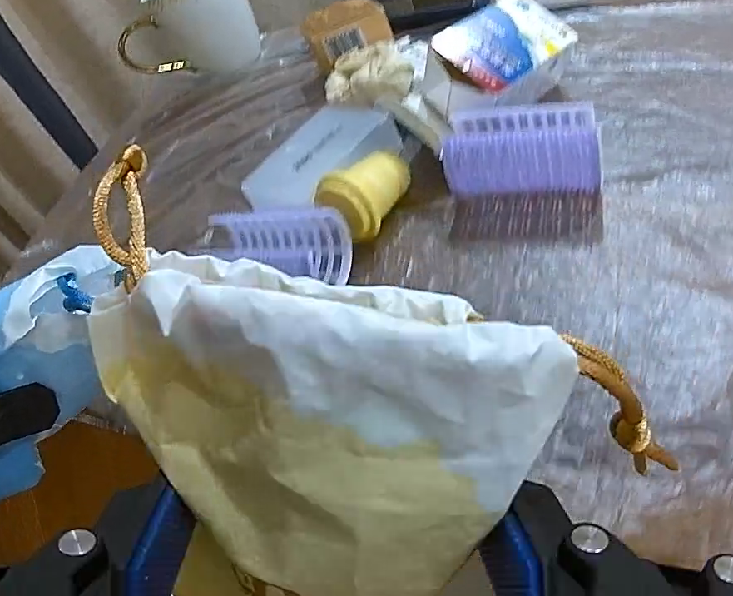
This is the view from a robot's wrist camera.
How far does the point at column 342, row 328 sit from the point at column 314, row 1?
A. 0.877 m B. 1.770 m
-> B
i need the depth for the point at column 447, row 546
A. 0.290 m B. 0.155 m C. 0.082 m D. 0.044 m
-> C
How far is the point at column 304, row 485 from me, looking through this camera?
A. 0.079 m B. 0.024 m C. 0.013 m D. 0.044 m
-> A
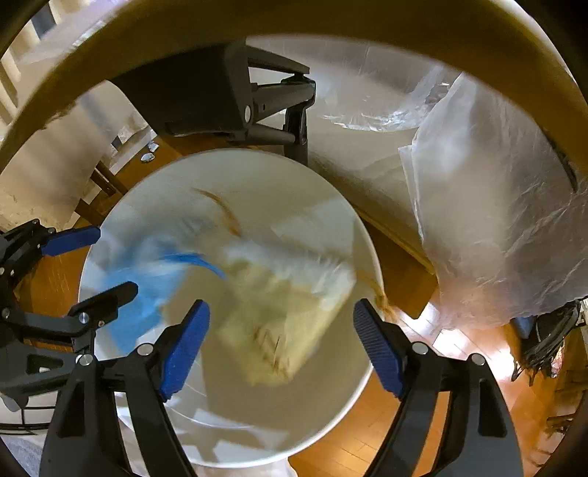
How far does the point at column 386, row 419 sit from the point at column 471, row 286?
A. 0.373 m B. 0.727 m C. 1.415 m
-> B
i need the depth for the point at column 418, row 271
A. 0.380 m B. 0.175 m C. 0.828 m
-> C
How far is the point at column 407, row 308 from me, looking through this camera?
A. 0.797 m B. 3.477 m C. 7.259 m D. 1.665 m
-> A
